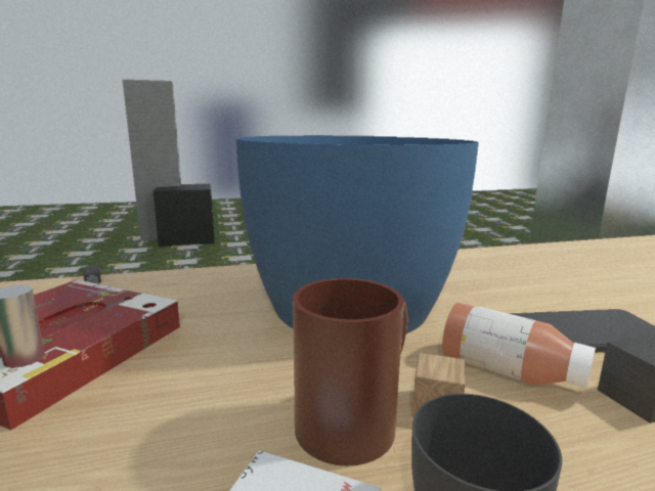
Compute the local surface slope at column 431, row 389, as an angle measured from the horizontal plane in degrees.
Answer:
90 degrees
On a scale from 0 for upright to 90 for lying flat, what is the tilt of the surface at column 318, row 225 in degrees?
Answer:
6 degrees
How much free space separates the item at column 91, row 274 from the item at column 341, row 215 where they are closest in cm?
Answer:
20 cm
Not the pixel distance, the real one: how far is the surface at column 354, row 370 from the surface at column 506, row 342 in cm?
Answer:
15 cm
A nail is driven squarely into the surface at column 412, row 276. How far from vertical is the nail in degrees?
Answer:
76 degrees
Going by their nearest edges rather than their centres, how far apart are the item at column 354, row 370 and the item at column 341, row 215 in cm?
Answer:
4 cm
